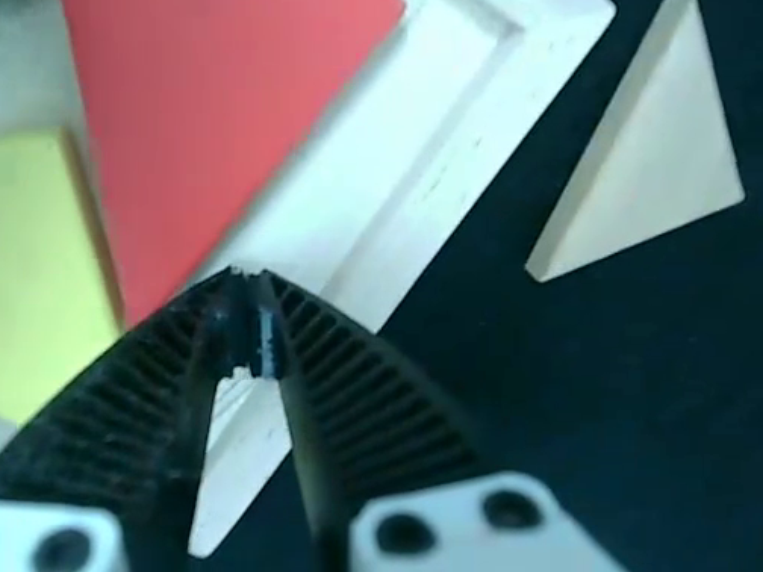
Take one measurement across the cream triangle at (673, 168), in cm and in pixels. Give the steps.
Actual size ≈ 2.6 cm
Edges: (597, 128), (737, 202)
Apparent size = sqrt((737 - 597)^2 + (202 - 128)^2) = 158 px
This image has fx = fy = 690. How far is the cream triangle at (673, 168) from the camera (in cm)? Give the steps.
Distance from the camera = focal length * actual size / apparent size = 690 * 2.6 / 158 = 11.4 cm
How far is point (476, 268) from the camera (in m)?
0.124
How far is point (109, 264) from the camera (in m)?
0.121
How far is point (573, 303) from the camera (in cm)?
12.7
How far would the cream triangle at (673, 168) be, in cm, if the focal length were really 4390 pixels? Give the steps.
Distance from the camera = focal length * actual size / apparent size = 4390 * 2.6 / 158 = 72.2 cm
